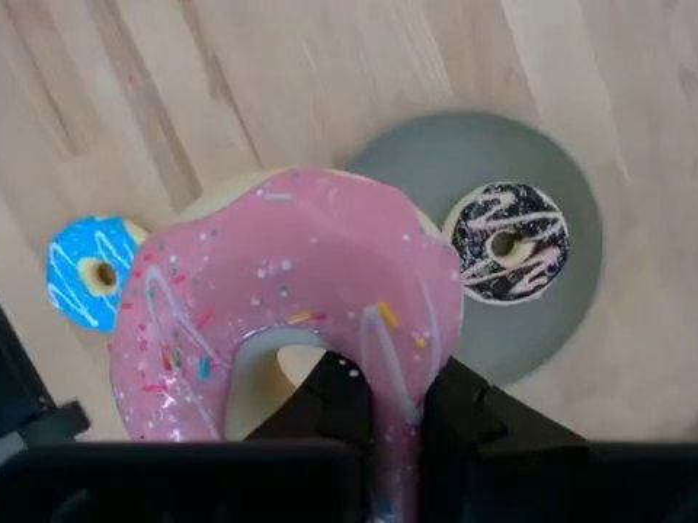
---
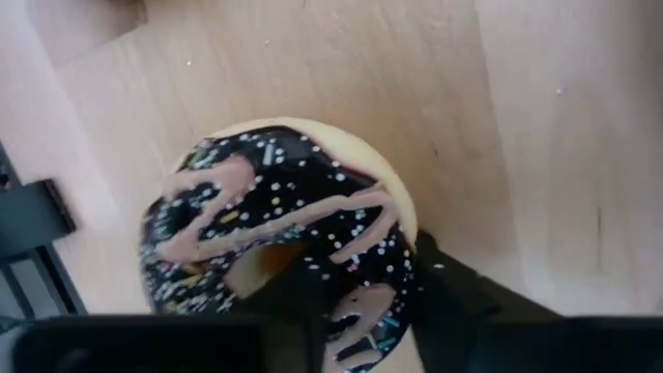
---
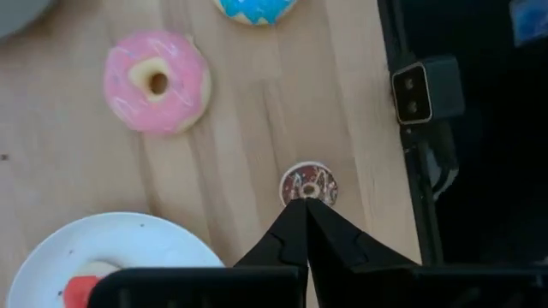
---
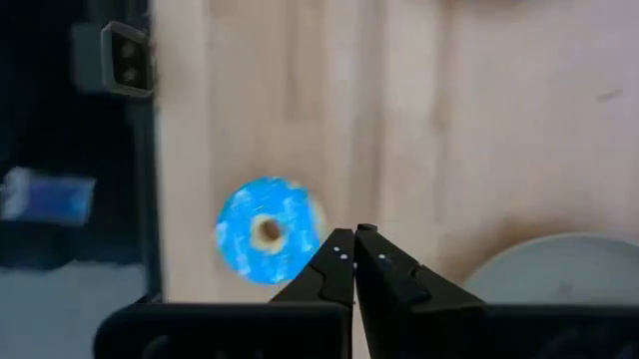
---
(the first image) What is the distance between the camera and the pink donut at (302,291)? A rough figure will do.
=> About 0.08 m.
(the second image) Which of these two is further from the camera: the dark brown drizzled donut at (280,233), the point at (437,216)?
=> The point at (437,216).
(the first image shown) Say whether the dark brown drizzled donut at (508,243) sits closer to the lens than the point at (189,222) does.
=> No.
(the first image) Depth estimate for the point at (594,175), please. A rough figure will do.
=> About 0.33 m.
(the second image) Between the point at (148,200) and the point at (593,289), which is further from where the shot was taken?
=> The point at (148,200).
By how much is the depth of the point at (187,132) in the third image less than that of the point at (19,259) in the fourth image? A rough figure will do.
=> 0.04 m.
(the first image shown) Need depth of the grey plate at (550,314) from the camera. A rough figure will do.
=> About 0.33 m.
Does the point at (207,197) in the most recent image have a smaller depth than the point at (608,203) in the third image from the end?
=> No.
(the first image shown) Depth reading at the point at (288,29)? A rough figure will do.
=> About 0.31 m.
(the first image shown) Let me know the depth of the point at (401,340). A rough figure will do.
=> About 0.08 m.
